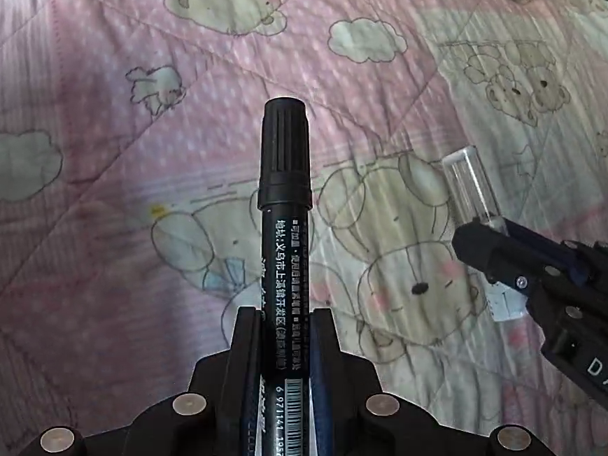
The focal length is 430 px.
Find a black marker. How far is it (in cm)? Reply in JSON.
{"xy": [285, 154], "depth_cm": 12.3}
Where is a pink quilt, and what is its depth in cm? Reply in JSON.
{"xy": [94, 19], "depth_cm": 24.7}
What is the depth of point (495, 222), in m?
0.173
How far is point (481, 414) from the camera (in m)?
0.246
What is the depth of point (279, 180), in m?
0.121
